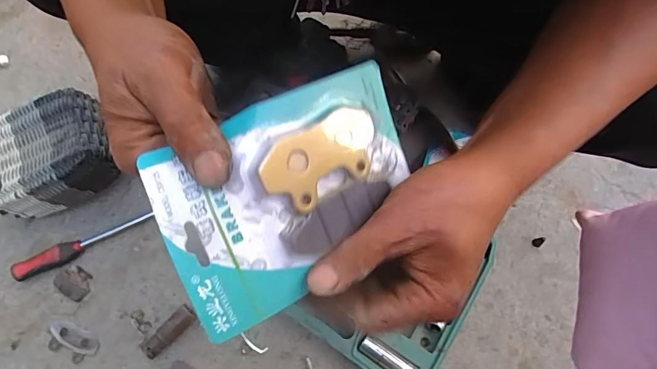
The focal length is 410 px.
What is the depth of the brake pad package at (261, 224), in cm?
22.6
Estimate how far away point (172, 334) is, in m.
0.556
